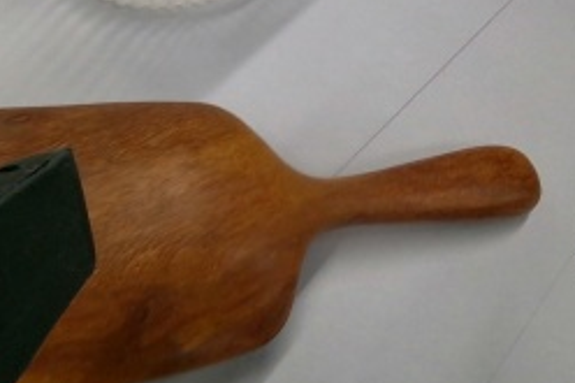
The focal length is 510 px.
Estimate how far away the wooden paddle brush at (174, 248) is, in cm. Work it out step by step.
Actual span ~ 7.8 cm
Edges: (169, 106), (180, 370)
Apparent span = sqrt((180 - 169)**2 + (370 - 106)**2) = 264 px
Distance = focal length * actual span / apparent span = 510 * 7.8 / 264 = 15.1 cm
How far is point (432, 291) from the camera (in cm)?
18.8
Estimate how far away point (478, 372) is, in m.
0.180
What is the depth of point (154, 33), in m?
0.210
